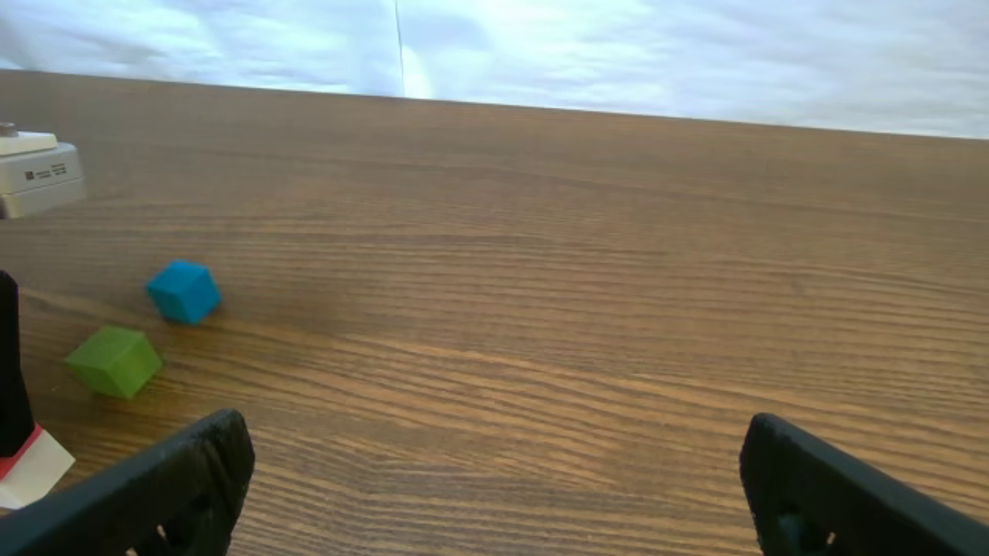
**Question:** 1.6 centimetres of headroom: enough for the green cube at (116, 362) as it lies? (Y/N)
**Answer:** N

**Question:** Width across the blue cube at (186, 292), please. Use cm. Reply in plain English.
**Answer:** Looks like 3.9 centimetres.

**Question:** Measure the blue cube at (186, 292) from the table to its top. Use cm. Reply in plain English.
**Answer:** Its top is 2.7 centimetres up.

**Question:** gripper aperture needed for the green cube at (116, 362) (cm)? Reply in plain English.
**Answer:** Close to 3.7 centimetres.

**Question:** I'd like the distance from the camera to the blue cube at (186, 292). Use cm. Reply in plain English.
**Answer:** The depth is 30.5 centimetres.

